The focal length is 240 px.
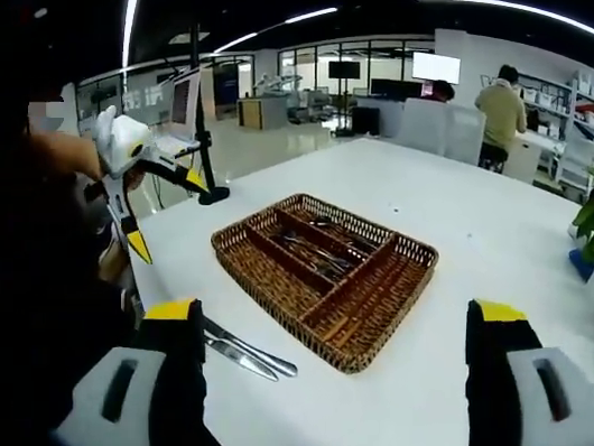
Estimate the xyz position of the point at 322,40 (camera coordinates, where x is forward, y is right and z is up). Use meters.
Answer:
(4.912, 0.499, 4.817)

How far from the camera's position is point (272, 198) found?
668mm

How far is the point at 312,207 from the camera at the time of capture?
1.847ft

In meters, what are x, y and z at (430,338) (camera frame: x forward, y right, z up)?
(0.271, 0.183, -0.173)

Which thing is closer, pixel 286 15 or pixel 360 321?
pixel 360 321

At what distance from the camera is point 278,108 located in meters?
4.92

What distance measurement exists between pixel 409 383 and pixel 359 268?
19.2 centimetres

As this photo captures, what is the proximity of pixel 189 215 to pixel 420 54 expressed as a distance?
10.363 feet

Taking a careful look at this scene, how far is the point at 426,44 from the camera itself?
12.218 ft

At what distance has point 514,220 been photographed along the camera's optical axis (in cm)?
45.8

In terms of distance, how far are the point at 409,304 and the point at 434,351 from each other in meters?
0.08

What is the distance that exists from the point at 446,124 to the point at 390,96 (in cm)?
420.8

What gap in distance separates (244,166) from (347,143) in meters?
2.42

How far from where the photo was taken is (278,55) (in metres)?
5.68

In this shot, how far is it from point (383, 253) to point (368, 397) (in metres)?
0.25

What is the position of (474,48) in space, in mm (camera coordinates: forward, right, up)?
(2853, 3603, 3641)

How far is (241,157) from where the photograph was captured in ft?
11.92

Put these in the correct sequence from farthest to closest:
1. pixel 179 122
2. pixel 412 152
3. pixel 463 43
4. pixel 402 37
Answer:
pixel 402 37 → pixel 463 43 → pixel 412 152 → pixel 179 122

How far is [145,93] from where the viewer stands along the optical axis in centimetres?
456.3

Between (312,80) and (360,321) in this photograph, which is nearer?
(360,321)

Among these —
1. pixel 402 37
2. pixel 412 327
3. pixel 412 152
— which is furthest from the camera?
pixel 402 37

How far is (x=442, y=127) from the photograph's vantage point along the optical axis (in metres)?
0.91

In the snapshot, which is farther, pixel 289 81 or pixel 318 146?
pixel 289 81
